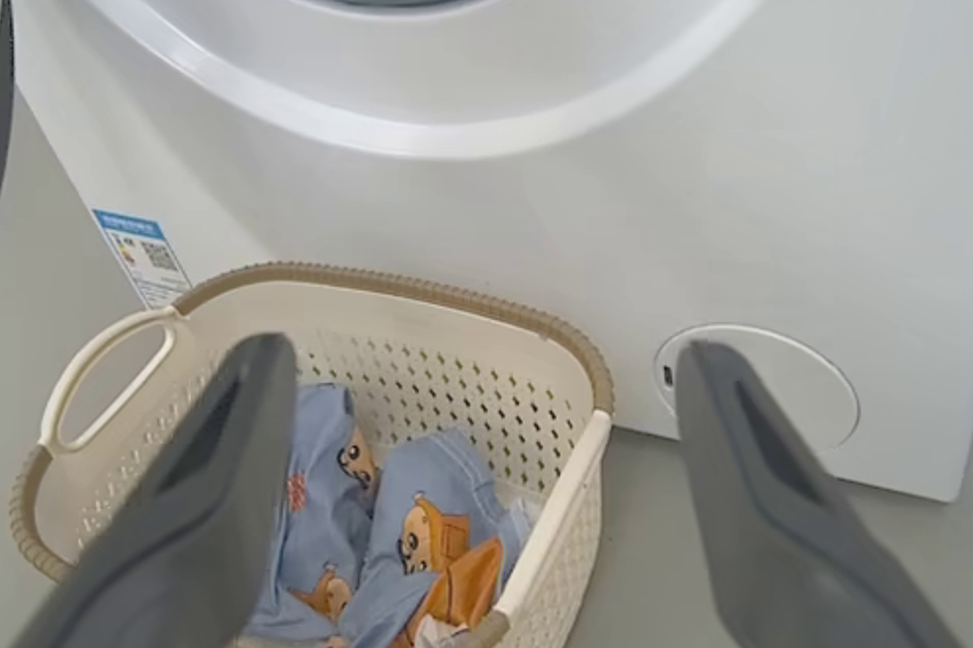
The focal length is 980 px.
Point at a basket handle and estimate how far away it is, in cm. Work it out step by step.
Location: (164, 319)
Opposite edges: (39, 444), (169, 307)
Span in pixels = √((169 - 39)² + (444 - 307)²) = 189 px
Actual span ≈ 10.3 cm
Depth = focal length · actual span / span in pixels = 980 · 10.3 / 189 = 53.4 cm
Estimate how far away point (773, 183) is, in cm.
41.5
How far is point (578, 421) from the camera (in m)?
0.512
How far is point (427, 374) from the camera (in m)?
0.577
